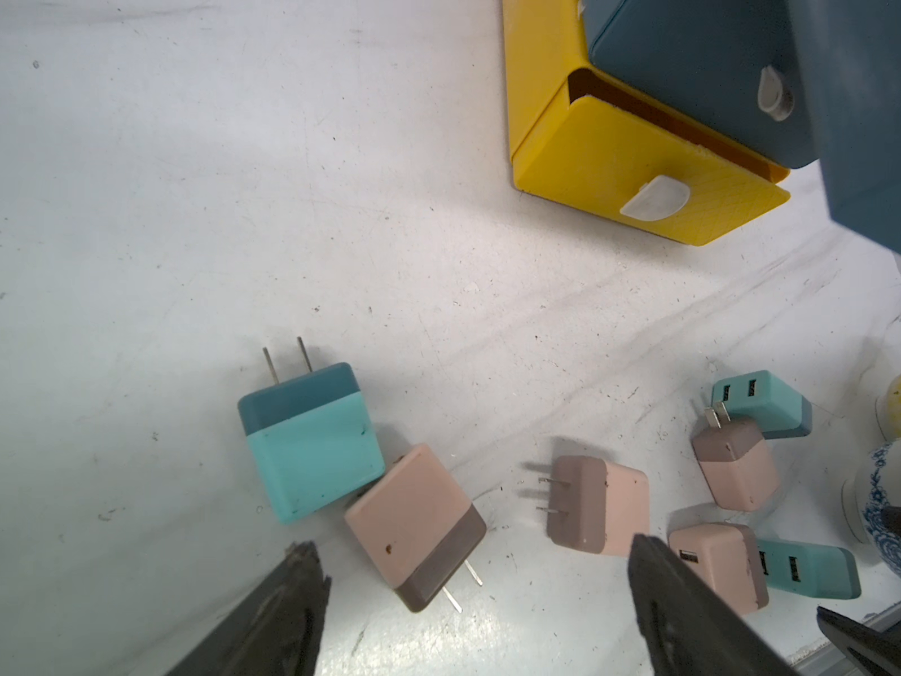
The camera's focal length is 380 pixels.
What's the sideways correction so the jaws line up with the peach plug seen at 413,527? Use inches. Answer in a sentence. Answer: The left-right offset of the peach plug seen at 413,527 with respect to the end effector is 0.8 inches left.
If the hand keeps moving straight where it points, how far until the fingertips are level with the teal plug seen at 311,438? Use inches. Answer in a sentence. Answer: The axial distance from the jaws to the teal plug seen at 311,438 is 1.7 inches.
Work out how far the peach plug seen at 413,527 is from the camera's viewpoint. Use inches. Answer in a sentence. Answer: From the look of it, the peach plug seen at 413,527 is 5.7 inches from the camera.
Lateral shift needed to align the end effector with the teal plug seen at 311,438? Use inches. Answer in a sentence. Answer: Measured sideways from the fingers, the position of the teal plug seen at 311,438 is 2.2 inches left.
